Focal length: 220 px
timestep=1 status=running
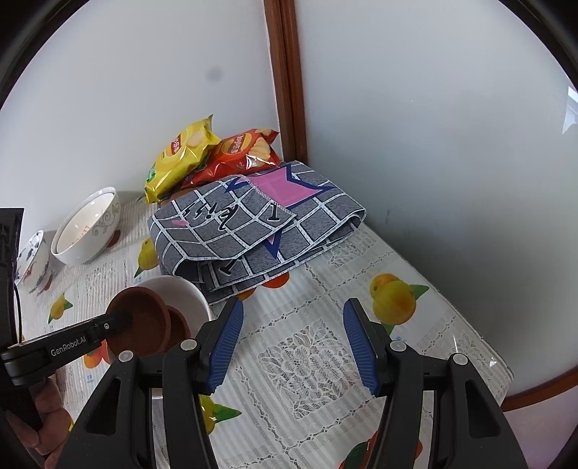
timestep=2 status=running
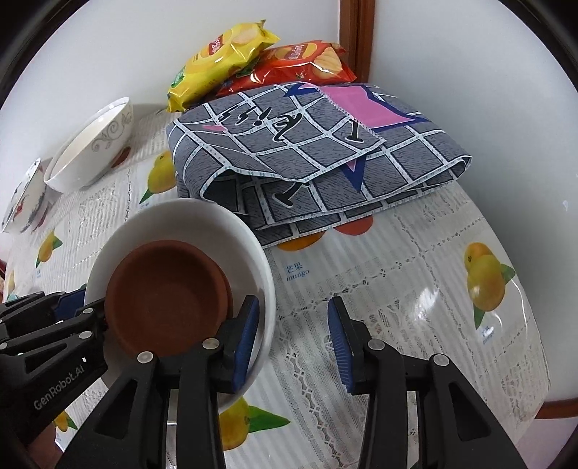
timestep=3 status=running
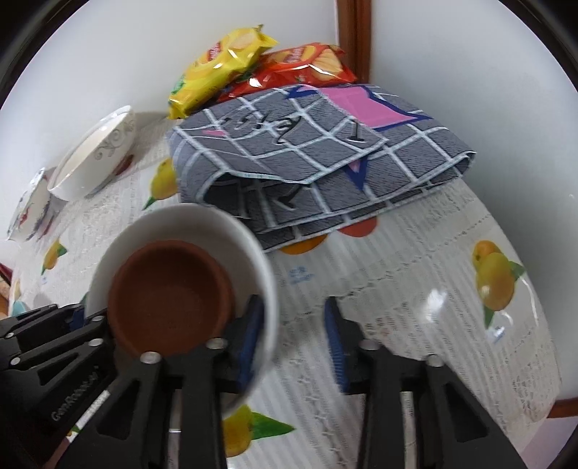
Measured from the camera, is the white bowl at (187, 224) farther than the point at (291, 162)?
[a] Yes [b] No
[b] No
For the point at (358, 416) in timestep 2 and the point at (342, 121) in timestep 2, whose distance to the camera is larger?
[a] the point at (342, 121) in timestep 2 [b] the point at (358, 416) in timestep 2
[a] the point at (342, 121) in timestep 2
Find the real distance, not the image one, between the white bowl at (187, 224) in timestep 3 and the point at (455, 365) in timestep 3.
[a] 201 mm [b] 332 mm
[a] 201 mm
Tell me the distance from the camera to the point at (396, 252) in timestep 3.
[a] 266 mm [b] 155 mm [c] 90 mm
[b] 155 mm
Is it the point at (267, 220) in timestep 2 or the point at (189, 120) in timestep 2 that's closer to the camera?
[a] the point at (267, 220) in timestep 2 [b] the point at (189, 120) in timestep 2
[a] the point at (267, 220) in timestep 2
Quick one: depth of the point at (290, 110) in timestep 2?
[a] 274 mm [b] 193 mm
[b] 193 mm
